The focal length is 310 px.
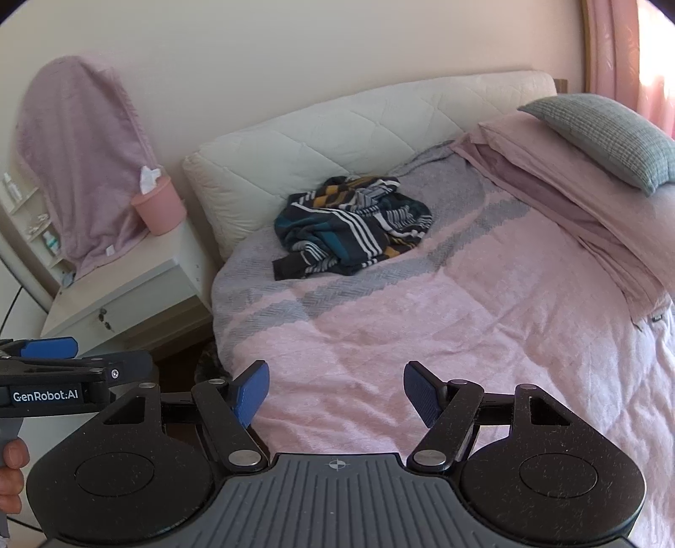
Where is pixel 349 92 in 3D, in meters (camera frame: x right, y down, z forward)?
(0.026, -0.568, 0.777)

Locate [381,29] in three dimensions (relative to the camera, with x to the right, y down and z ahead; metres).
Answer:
(0.116, -0.744, 0.663)

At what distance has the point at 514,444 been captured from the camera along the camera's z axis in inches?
2.24

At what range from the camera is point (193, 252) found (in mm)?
808

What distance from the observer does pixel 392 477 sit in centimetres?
5.2

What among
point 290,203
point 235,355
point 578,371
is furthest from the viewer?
point 290,203

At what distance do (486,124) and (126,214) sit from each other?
1094mm

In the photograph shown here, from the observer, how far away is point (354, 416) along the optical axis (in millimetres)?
426

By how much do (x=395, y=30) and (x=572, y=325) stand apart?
88.5 centimetres

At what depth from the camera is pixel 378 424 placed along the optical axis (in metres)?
0.409

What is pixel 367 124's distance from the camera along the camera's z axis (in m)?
0.736

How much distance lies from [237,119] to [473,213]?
2.259 ft

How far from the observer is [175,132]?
74.0 centimetres

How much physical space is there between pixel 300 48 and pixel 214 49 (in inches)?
9.37

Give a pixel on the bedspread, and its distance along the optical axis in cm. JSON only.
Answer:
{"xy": [422, 317], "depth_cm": 52.9}

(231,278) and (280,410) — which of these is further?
(231,278)

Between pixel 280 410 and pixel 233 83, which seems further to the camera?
pixel 233 83

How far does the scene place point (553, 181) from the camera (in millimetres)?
624
